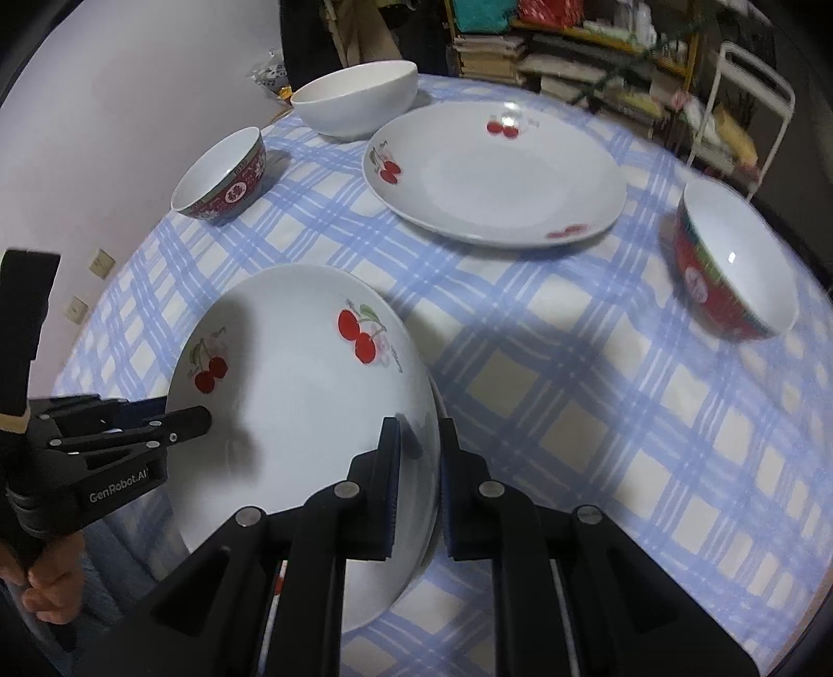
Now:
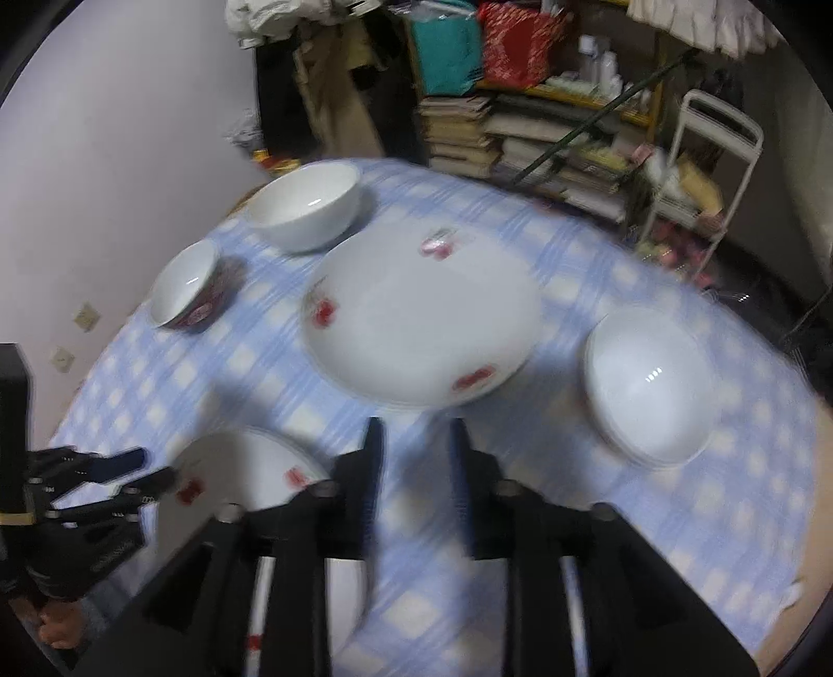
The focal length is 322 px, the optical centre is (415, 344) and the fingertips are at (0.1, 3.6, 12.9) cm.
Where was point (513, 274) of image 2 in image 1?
[590, 151]
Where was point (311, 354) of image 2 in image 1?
[374, 212]
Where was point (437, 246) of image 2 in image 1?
[505, 125]
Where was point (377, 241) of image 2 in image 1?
[441, 116]
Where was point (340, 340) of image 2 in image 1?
[410, 196]
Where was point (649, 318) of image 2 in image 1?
[727, 198]
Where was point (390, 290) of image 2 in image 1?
[459, 159]
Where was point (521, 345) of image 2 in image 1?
[608, 210]
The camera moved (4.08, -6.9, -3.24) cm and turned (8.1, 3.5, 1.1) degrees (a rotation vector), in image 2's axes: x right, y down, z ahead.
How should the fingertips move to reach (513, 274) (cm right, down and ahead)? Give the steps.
In image 1: (590, 151)
Lens distortion: too large to triangulate
Estimated depth ≈ 25.4 cm
Right of the camera ≈ 8.1 cm
Down from the camera ≈ -5.8 cm
From the fingertips = (right, down, depth) − fingertips = (8.1, -5.8, 25.4) − (0.1, 3.6, 12.9) = (8.0, -9.4, 12.5) cm
Between the fingers? no
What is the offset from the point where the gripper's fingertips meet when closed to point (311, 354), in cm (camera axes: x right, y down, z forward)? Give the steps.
In image 1: (374, 212)
Lens distortion: too large to triangulate
Estimated depth ≈ 21.7 cm
Right of the camera ≈ -7.3 cm
Down from the camera ≈ 0.7 cm
From the fingertips = (right, down, depth) − fingertips = (-7.3, 0.7, 21.7) − (0.1, 3.6, 12.9) = (-7.4, -2.9, 8.8) cm
Between the fingers? no
